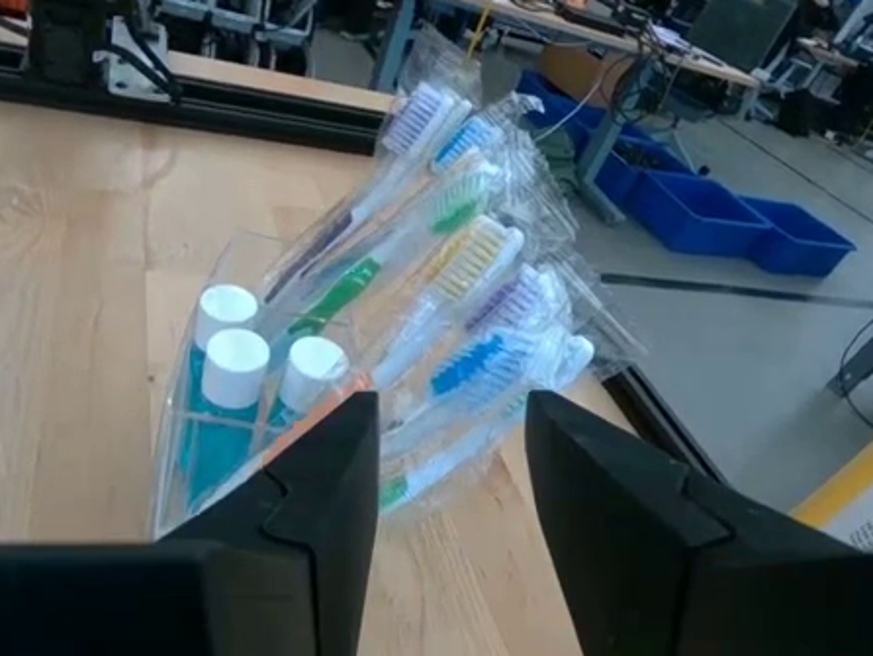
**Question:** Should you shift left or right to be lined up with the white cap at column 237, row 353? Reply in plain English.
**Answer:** For alignment with the white cap at column 237, row 353, the direction of travel is left.

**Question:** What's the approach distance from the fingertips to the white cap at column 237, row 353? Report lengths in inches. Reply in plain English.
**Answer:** Along where the gripper points, the separation between its tips and the white cap at column 237, row 353 is 4.3 inches.

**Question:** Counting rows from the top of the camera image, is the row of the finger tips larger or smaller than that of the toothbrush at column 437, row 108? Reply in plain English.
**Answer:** The row number is larger for the finger tips.

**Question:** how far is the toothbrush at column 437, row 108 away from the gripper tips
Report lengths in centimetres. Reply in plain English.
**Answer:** The distance from the fingertips to the toothbrush at column 437, row 108 is 15.7 centimetres.

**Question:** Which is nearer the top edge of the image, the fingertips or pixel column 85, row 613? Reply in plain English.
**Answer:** The fingertips are nearer the top of the image than pixel column 85, row 613.

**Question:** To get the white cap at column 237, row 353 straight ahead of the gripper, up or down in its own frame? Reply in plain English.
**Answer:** In the gripper frame, pointing straight at the white cap at column 237, row 353 requires the gripper to move down.

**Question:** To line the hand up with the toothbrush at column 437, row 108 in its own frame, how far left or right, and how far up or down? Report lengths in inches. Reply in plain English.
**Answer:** The sideways and vertical offset from the gripper's axis to the toothbrush at column 437, row 108 is 0.3 inches right and 1.7 inches up.

